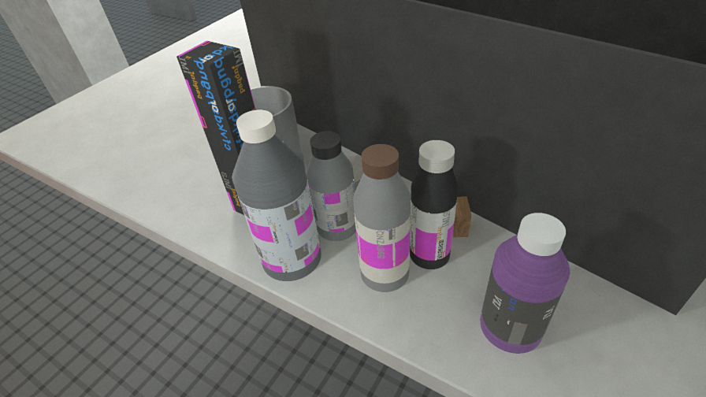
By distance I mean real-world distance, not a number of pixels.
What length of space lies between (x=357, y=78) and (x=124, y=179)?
0.354m

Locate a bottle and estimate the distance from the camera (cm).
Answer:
(382, 220), 36.0 cm

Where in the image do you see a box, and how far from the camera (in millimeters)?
(219, 102), 406 millimeters

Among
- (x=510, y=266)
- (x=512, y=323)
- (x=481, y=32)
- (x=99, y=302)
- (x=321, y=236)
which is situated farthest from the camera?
(x=99, y=302)

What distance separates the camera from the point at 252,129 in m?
0.343

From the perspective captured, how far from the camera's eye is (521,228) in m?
0.307

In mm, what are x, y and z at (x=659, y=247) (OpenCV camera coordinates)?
(260, 42, 364)

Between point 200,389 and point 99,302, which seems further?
point 99,302

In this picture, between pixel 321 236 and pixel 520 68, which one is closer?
pixel 520 68

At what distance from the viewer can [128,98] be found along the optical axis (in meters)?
0.774

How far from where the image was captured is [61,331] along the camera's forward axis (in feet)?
4.171

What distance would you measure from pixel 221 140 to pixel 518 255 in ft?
1.005

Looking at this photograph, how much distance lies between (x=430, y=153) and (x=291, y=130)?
235mm

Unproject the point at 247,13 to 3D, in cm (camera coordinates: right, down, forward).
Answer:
(-14.8, -25.9, 60.2)

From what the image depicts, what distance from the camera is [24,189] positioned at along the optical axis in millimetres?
1789

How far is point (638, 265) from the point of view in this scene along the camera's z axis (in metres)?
0.388

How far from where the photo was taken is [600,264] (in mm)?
416

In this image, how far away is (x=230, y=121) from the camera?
0.421 m

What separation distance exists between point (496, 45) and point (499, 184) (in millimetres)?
146
